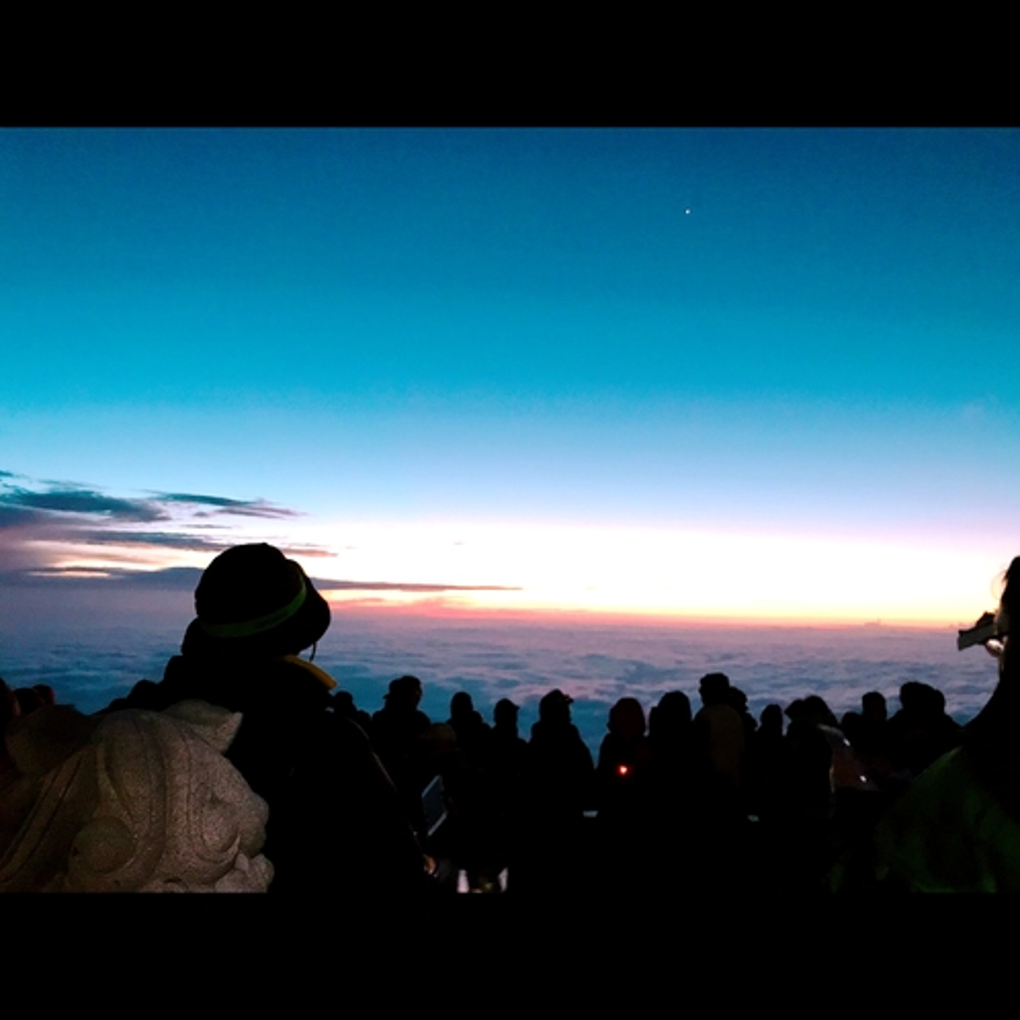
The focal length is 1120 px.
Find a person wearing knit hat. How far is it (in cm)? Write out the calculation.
Pixel: (291, 728)
Edges: (209, 564), (369, 887)
Size in pixels = √((369 - 209)² + (887 - 564)²) = 360 px
Actual size ≈ 68.3 cm
Distance = focal length · actual size / size in pixels = 1120 · 68.3 / 360 = 212.5 cm
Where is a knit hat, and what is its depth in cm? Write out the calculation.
Pixel: (255, 607)
Edges: (195, 611), (322, 599)
Size in pixels = √((322 - 195)² + (611 - 599)²) = 128 px
Actual size ≈ 26.3 cm
Distance = focal length · actual size / size in pixels = 1120 · 26.3 / 128 = 230.1 cm
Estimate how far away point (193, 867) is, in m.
1.934
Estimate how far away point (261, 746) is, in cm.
210.7
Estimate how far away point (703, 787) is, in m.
3.121
